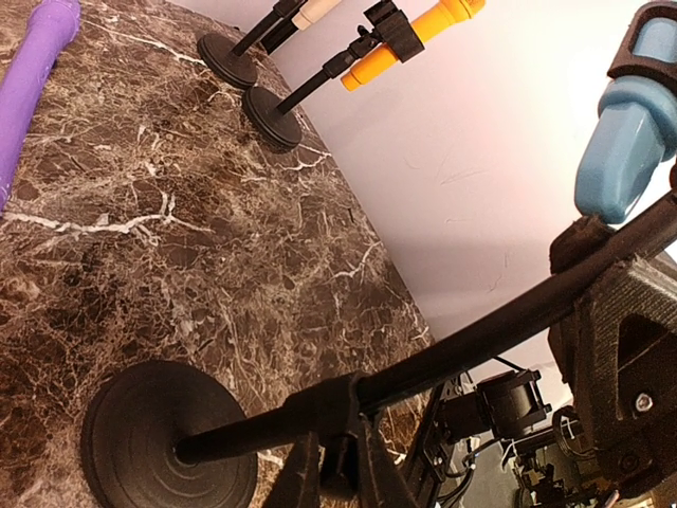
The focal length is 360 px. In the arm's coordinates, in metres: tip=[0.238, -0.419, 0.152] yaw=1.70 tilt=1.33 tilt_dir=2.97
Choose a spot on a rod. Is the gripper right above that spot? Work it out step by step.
Rod: pixel (476, 333)
Where the gripper would land: (145, 470)
Error right in the image ≈ 0.007 m
Error up in the image ≈ 0.023 m
Image right, in the arm's axes = (cos(yaw), sin(yaw)) = (cos(1.70), sin(1.70)) = (-0.129, 0.992)
Image up, in the arm's axes = (-sin(yaw), cos(yaw)) = (-0.992, -0.129)
Move = error right × image right + error up × image up = 0.007 × (-0.129, 0.992) + 0.023 × (-0.992, -0.129) = (-0.024, 0.004) m
Goal = tip + move = (0.238, -0.419) + (-0.024, 0.004) = (0.214, -0.415) m
Distance to move = √((-0.024)² + 0.004²) = 0.024 m
Lined up (within 0.02 m)? 0.024 ≥ 0.02, so no
